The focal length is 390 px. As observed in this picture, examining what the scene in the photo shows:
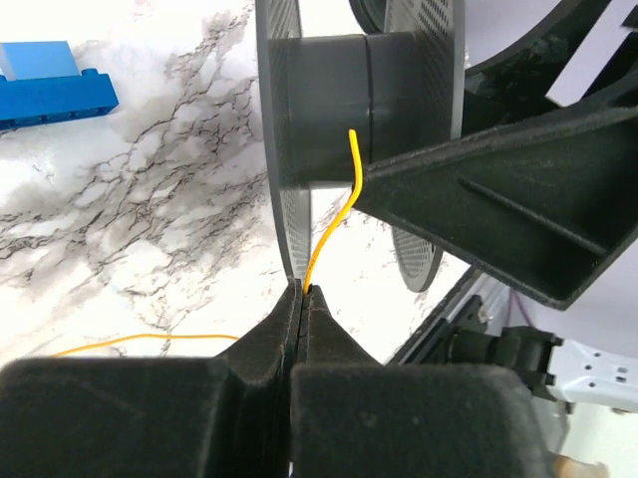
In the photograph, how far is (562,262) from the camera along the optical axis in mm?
125

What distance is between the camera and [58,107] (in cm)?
22.4

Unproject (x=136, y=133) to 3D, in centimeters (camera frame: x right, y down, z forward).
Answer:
(-13.5, -8.0, 28.2)

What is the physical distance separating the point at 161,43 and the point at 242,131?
0.089 m

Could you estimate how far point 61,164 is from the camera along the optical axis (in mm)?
252

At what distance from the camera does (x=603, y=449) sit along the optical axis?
777 mm

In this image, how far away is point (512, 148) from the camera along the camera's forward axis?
0.115 meters

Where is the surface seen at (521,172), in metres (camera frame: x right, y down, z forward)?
(0.061, -0.022, 0.118)

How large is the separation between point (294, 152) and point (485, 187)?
0.270 feet

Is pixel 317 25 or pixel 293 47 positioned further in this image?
pixel 317 25

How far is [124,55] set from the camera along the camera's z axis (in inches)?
10.83

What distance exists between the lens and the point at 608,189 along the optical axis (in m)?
0.115

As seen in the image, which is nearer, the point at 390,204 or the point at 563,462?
the point at 390,204

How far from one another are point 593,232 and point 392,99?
0.089 metres

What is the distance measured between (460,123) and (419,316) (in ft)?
1.403

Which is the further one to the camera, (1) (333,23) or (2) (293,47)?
(1) (333,23)

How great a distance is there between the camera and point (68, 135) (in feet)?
0.834
